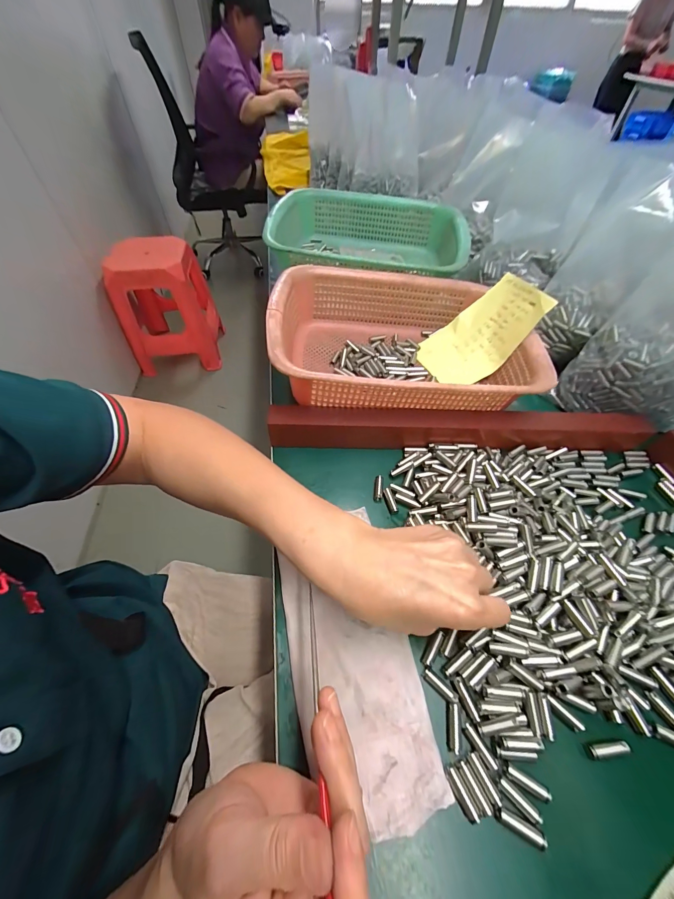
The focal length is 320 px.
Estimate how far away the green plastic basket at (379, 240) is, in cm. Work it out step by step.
Endpoints: (262, 235), (469, 231)
True size: about 34.9 cm
Size in the image = sqrt((469 - 262)^2 + (235 - 231)^2) = 207 px
Depth = focal length * true size / size in the image = 320 * 34.9 / 207 = 54.0 cm
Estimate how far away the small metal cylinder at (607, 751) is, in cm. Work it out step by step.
Endpoints: (589, 753), (630, 747)
True size: about 2.6 cm
Size in the image = sqrt((630 - 589)^2 + (753 - 747)^2) = 41 px
Depth = focal length * true size / size in the image = 320 * 2.6 / 41 = 20.3 cm
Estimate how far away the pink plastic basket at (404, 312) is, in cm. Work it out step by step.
Endpoints: (266, 340), (546, 349)
True size: about 34.2 cm
Size in the image = sqrt((546 - 266)^2 + (349 - 340)^2) = 280 px
Depth = focal length * true size / size in the image = 320 * 34.2 / 280 = 39.1 cm
